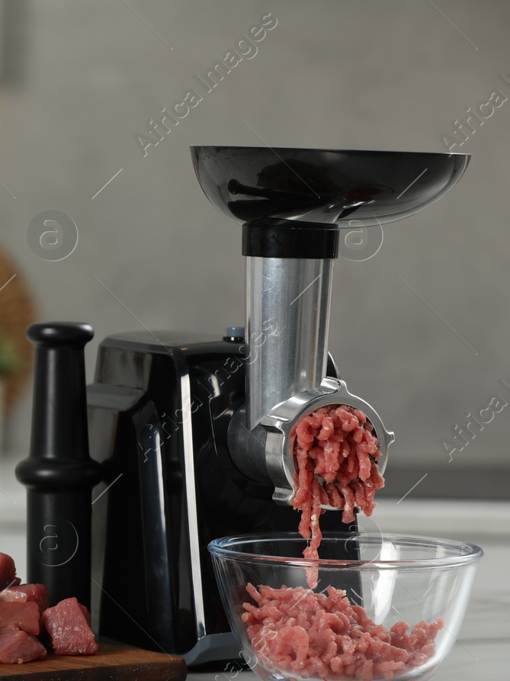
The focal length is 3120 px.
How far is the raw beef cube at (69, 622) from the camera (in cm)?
202.9
